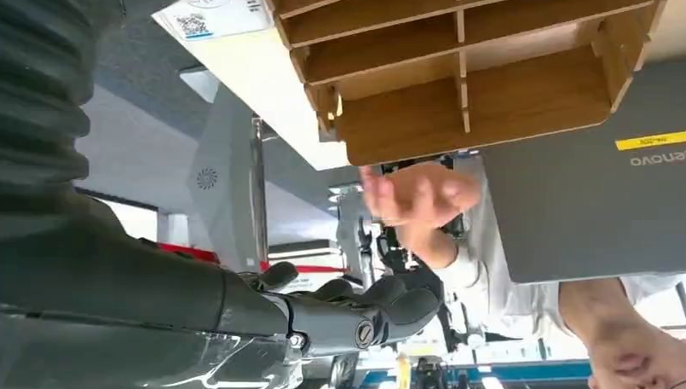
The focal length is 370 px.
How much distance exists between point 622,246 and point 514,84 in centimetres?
22.1

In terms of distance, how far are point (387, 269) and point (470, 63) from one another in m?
2.08

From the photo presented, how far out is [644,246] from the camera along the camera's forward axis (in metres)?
0.37

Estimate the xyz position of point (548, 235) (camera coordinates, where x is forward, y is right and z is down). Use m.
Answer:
(0.394, 0.219, 0.043)

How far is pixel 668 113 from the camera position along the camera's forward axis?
419 mm

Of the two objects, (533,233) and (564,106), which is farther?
(533,233)

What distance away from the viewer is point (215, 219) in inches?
58.11

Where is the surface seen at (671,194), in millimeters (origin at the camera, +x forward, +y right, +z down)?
(384, 340, 0)

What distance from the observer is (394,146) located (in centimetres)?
30.1

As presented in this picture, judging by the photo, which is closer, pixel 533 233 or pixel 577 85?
pixel 577 85

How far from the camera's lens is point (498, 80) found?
290 millimetres

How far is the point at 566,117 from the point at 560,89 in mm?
22

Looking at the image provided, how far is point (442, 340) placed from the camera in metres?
2.03

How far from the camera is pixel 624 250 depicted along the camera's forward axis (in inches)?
14.60

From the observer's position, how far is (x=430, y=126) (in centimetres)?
29.6

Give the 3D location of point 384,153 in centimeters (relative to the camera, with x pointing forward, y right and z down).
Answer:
(30.2, 3.4, -3.4)

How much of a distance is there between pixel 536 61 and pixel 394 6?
13.9 centimetres

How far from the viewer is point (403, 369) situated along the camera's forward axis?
2099 mm

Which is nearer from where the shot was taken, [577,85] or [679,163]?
[577,85]

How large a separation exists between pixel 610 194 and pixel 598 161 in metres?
0.04

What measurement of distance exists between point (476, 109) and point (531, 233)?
0.18 metres
